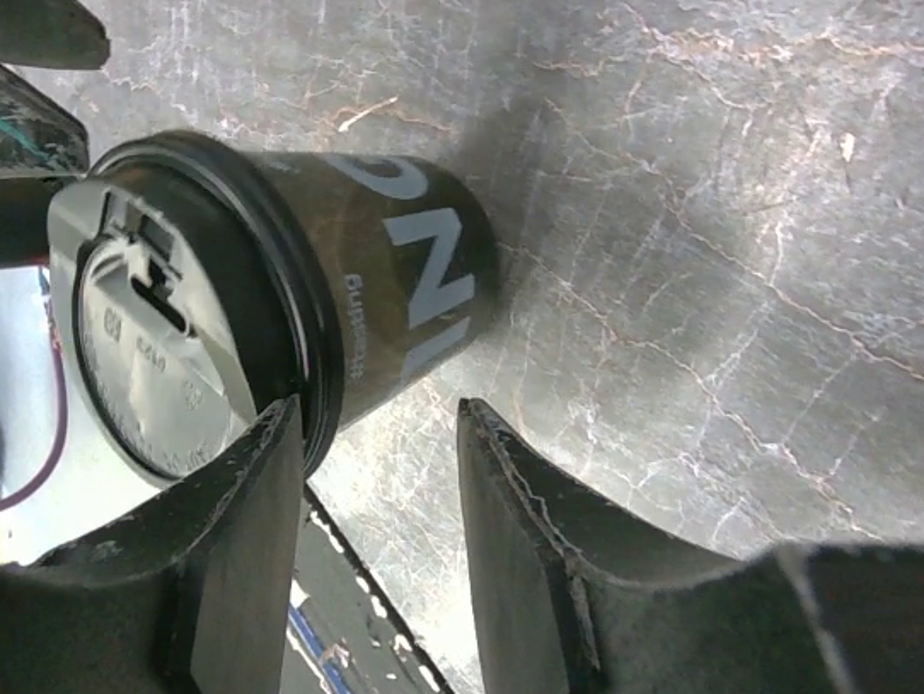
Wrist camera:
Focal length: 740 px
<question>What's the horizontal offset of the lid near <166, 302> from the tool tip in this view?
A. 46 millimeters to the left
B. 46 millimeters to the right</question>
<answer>A.</answer>
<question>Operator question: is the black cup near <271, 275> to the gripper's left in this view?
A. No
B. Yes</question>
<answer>B.</answer>
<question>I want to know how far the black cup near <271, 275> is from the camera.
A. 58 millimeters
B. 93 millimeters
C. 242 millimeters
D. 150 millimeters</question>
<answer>D.</answer>
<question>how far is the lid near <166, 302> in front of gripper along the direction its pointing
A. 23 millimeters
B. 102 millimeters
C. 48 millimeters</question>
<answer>A.</answer>
